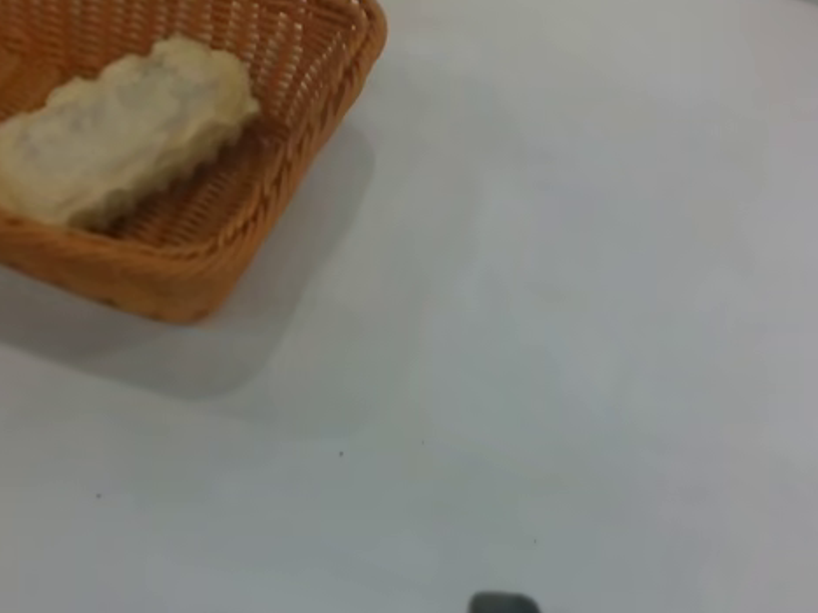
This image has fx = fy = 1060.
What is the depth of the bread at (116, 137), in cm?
49.4
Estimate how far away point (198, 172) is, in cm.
53.1
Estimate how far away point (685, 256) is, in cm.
54.3
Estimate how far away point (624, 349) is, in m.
0.511
